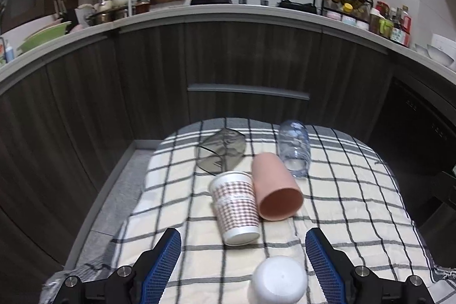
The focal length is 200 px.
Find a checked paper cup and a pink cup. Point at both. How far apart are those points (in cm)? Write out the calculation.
Checked paper cup: at (235, 206), depth ≈ 27.3 cm
Pink cup: at (275, 190), depth ≈ 28.2 cm
Difference in the image plane ≈ 5.9 cm
Depth difference = 28.2 - 27.3 = 0.9 cm
Straight-line distance = √(difference in the image plane² + depth difference²) = √(5.9² + 0.9²) = 6.0 cm
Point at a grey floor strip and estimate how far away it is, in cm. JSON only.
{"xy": [113, 205], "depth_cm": 88.3}
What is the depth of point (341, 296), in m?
0.062
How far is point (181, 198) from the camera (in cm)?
34.6
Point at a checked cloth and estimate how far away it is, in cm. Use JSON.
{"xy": [345, 205], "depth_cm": 35.8}
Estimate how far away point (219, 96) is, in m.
0.922
